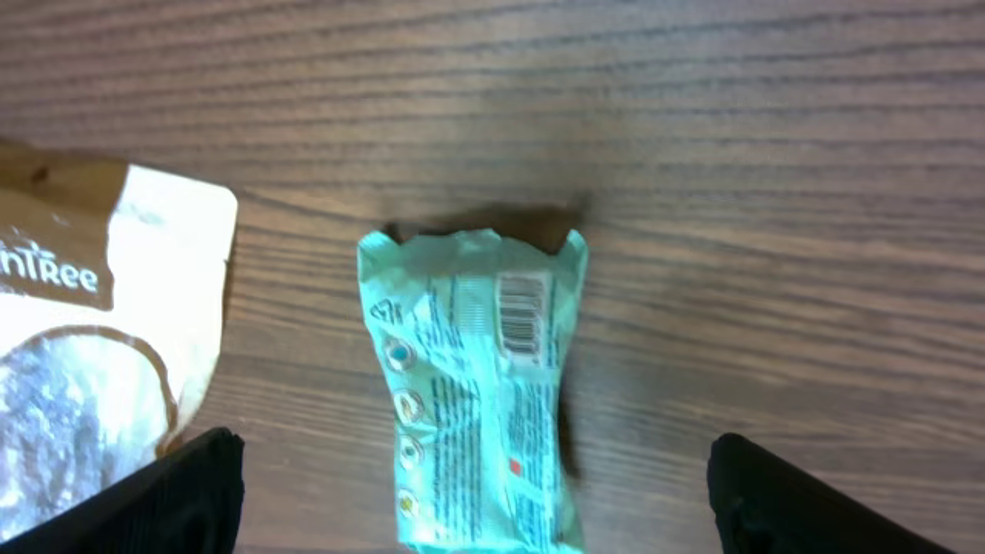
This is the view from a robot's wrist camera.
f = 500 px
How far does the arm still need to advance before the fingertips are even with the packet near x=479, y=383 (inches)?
2.5 inches.
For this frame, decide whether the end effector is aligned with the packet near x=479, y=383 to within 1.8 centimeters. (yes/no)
No.
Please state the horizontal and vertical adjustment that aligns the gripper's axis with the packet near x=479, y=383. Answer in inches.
0.1 inches to the left, 1.2 inches down.
